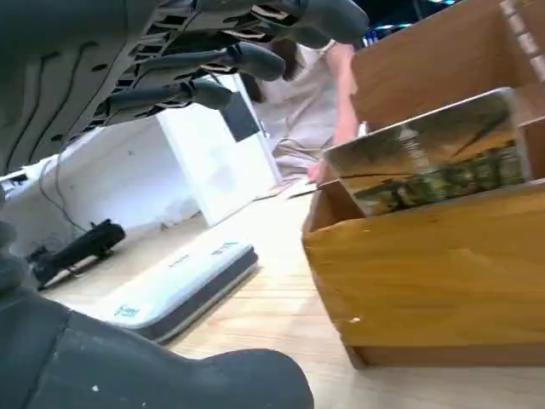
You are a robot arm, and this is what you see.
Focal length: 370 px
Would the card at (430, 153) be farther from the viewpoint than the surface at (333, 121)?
No.
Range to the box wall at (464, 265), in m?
0.128 meters.
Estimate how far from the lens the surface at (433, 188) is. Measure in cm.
12.6 centimeters.
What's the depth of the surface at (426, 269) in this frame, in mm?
135 millimeters.
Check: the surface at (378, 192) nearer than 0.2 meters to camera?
Yes.
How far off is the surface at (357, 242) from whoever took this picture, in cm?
14.3 centimeters.
